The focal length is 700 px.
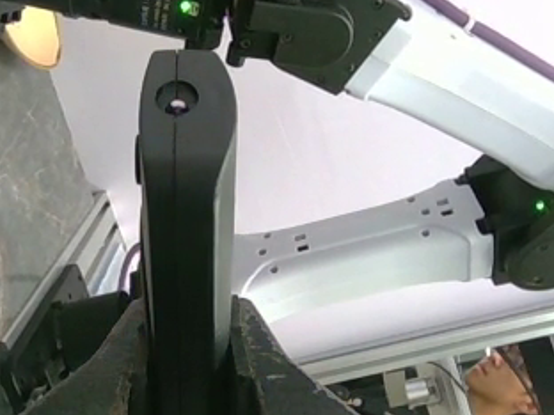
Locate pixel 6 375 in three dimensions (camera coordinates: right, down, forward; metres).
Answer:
(-0.181, 0.113, 0.447)

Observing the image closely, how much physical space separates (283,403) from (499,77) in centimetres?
35.3

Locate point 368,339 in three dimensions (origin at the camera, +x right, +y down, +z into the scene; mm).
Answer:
(116, 171, 910)

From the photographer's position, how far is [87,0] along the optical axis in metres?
0.336

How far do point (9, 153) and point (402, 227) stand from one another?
0.321 meters

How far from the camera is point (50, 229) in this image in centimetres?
61.3

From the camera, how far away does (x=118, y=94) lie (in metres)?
0.774

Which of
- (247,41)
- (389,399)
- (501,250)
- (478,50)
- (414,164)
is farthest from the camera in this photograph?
(389,399)

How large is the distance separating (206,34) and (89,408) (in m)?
0.289

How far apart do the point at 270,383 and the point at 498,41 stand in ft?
1.225

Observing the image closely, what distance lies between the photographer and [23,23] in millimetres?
645

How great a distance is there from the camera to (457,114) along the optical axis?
413 mm

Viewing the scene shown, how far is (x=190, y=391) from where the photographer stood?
10.6cm

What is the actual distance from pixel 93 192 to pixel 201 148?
738 mm

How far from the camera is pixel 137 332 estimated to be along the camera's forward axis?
116mm

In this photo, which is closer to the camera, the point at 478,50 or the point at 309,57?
the point at 309,57

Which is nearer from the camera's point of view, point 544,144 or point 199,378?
point 199,378

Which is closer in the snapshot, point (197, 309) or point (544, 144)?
point (197, 309)

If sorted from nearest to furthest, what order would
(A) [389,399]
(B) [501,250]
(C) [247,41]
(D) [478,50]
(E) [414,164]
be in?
(C) [247,41] < (D) [478,50] < (B) [501,250] < (E) [414,164] < (A) [389,399]

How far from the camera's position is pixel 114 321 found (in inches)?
20.58

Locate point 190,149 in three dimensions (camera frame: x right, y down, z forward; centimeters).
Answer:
(-1.1, -0.7, 8.8)

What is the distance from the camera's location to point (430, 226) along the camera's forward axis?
498mm

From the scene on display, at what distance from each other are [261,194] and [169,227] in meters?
0.748
